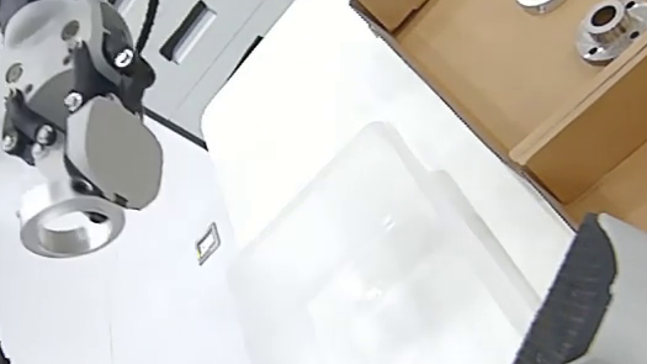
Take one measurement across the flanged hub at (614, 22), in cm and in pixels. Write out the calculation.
True span ≈ 5.8 cm
Edge pixels: (579, 55), (640, 0)
Apparent span = √((640 − 579)² + (55 − 0)²) = 82 px
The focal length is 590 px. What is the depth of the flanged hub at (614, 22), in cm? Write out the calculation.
Depth = focal length × true span ÷ apparent span = 590 × 5.8 ÷ 82 = 41.7 cm
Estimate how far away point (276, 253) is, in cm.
53.1
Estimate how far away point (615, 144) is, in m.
0.390
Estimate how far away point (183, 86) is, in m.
1.234
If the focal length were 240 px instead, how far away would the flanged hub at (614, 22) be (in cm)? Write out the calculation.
Depth = focal length × true span ÷ apparent span = 240 × 5.8 ÷ 82 = 17.0 cm
